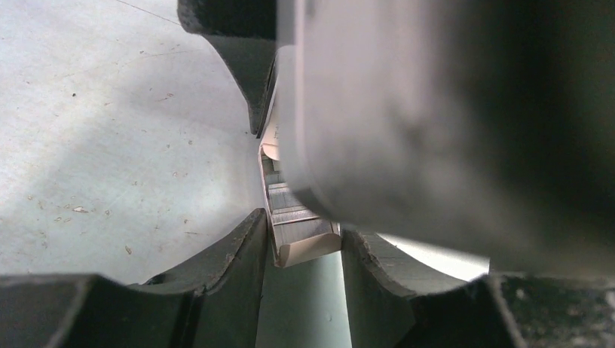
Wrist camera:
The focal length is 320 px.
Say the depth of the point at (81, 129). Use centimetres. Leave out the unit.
15.9
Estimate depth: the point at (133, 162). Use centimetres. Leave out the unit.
15.6
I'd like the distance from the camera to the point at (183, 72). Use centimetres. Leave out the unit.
18.8
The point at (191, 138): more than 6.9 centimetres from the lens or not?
Yes
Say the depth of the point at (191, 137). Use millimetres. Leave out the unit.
169
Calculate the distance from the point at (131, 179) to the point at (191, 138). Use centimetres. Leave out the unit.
3.5
